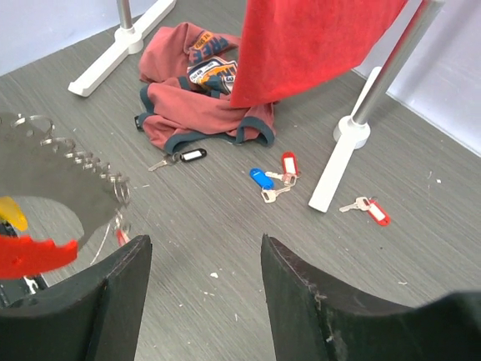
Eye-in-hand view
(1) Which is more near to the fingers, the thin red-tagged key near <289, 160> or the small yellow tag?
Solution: small yellow tag
